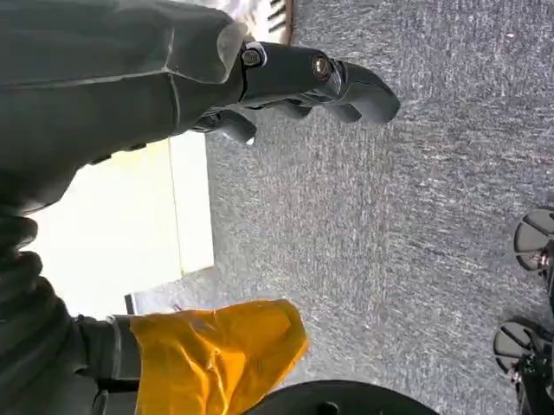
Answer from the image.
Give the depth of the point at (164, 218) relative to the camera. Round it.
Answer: Roughly 136 centimeters.
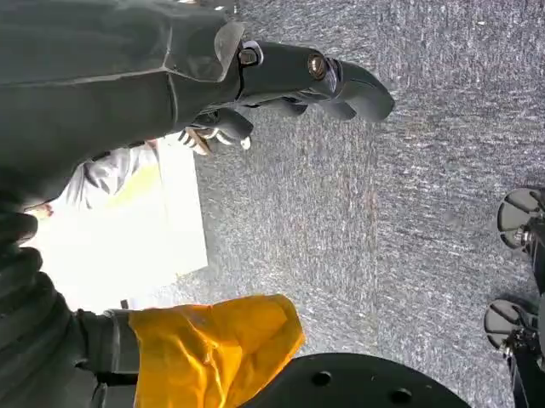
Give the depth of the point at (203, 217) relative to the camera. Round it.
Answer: Roughly 142 centimeters.
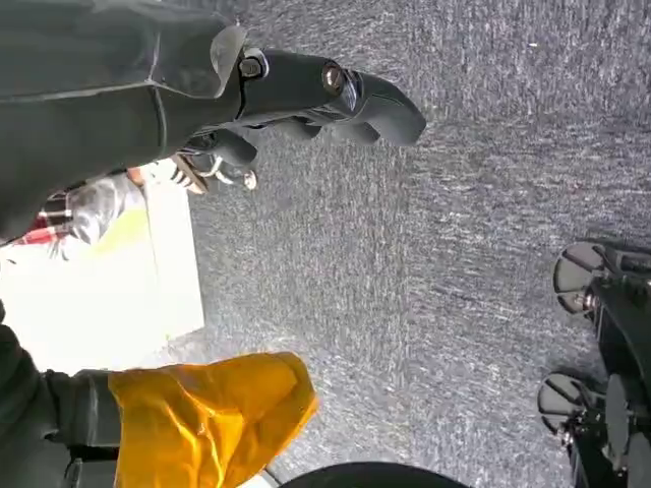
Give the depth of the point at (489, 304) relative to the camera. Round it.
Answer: Roughly 67 centimeters.
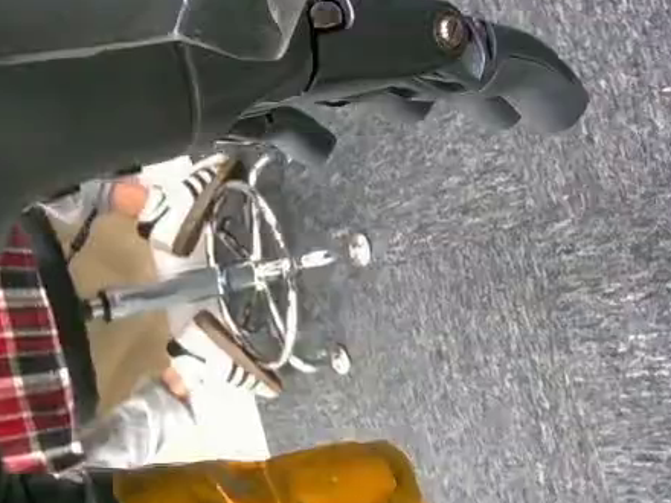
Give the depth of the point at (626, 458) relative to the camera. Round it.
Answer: Roughly 68 centimeters.
